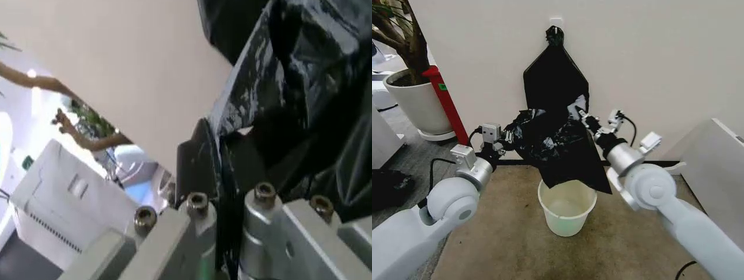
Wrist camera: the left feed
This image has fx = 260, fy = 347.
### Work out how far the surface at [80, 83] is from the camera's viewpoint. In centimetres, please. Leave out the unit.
67.2

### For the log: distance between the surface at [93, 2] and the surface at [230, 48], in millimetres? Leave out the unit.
295

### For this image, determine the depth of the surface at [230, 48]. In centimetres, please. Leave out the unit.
43.1

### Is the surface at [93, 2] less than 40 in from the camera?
Yes.

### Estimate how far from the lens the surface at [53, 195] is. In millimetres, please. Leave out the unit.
1135

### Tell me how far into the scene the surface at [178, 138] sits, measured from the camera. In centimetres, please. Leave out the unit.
66.0

